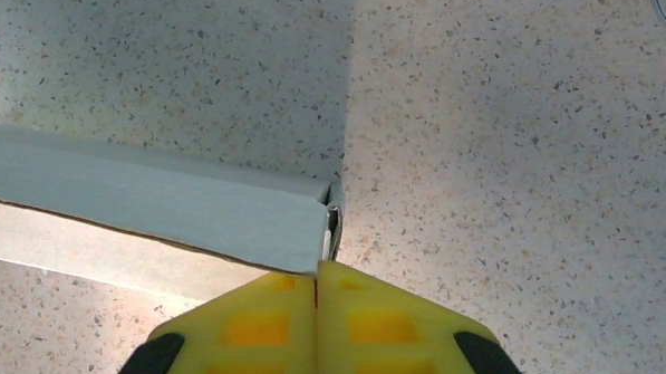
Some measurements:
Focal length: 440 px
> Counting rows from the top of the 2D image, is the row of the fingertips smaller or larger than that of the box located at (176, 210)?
The row number is larger for the fingertips.
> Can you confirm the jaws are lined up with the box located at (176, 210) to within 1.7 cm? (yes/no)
No
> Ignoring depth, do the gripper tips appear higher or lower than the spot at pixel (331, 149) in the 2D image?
In the 2D image, the gripper tips appear lower than the spot at pixel (331, 149).
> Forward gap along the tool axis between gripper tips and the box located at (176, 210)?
0.013 m in the pointing direction.
